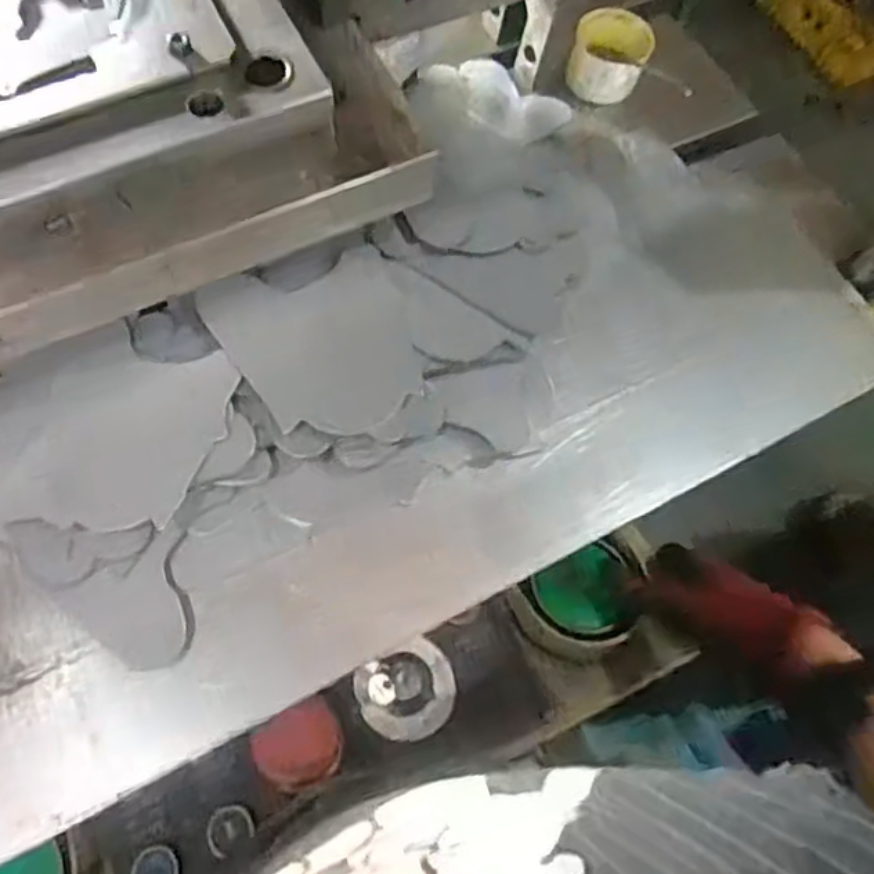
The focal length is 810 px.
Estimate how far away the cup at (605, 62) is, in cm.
70.6
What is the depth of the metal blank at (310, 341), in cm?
54.1
